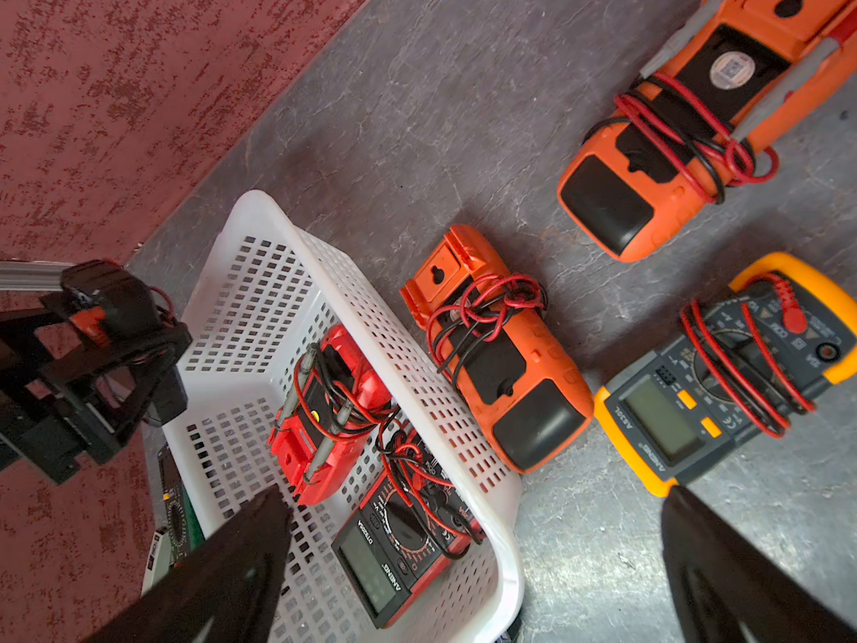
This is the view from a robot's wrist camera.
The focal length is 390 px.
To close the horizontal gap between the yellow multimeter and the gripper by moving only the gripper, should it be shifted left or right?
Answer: Right
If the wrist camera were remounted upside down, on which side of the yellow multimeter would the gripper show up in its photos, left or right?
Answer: Right
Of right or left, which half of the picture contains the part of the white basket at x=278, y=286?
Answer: Left
